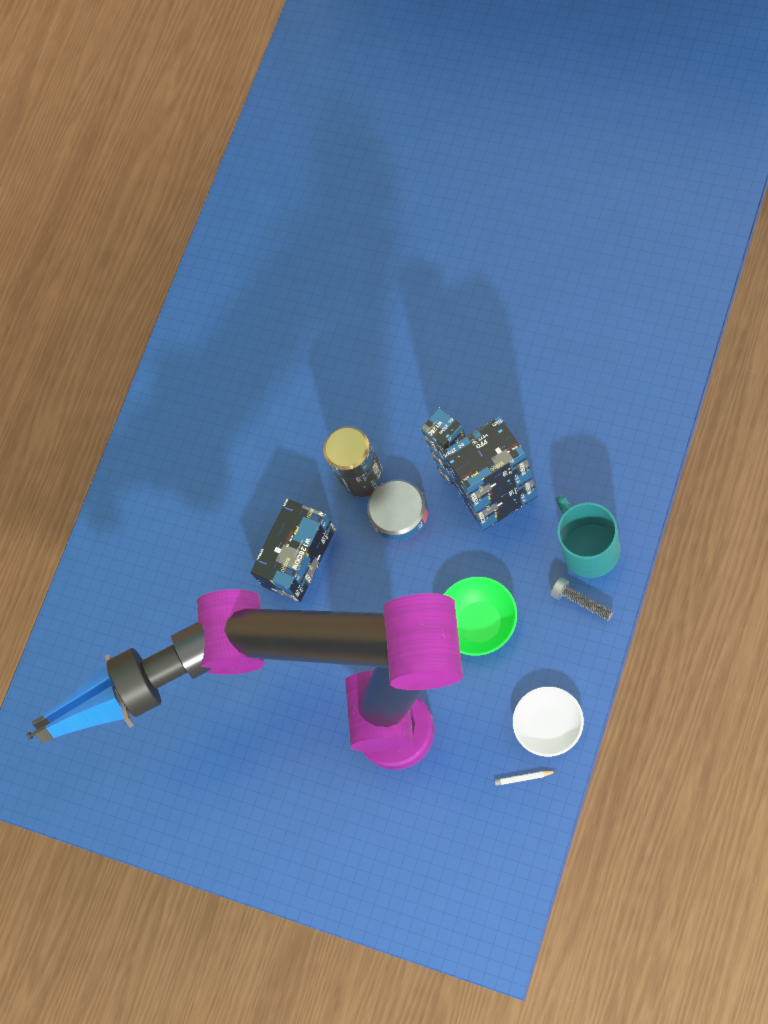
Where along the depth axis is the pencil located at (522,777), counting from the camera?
2.19 m
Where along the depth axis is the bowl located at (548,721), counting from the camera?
2.21 m
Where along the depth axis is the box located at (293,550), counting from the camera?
2.29 m
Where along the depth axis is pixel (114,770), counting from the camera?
2.31 m
